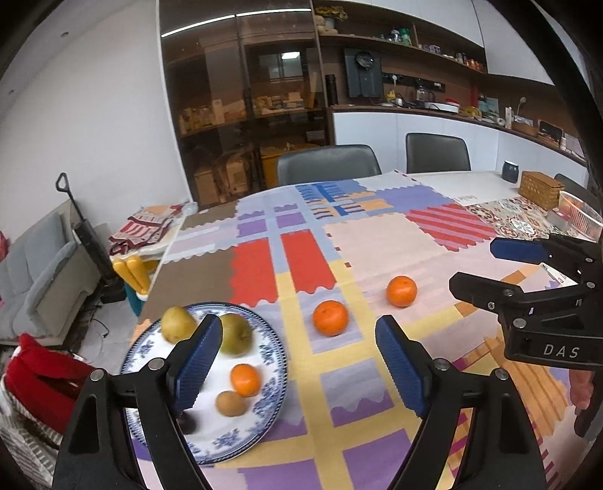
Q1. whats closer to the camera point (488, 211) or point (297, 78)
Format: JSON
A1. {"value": "point (488, 211)"}

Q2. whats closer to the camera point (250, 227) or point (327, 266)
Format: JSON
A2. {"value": "point (327, 266)"}

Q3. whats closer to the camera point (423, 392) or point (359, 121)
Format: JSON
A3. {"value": "point (423, 392)"}

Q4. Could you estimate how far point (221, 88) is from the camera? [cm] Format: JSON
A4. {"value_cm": 96.9}

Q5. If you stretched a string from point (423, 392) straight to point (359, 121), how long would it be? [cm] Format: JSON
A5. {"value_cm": 128.5}

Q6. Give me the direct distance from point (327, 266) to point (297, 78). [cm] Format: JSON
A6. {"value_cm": 125.2}

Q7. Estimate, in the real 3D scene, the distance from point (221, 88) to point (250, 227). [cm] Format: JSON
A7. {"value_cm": 101.6}

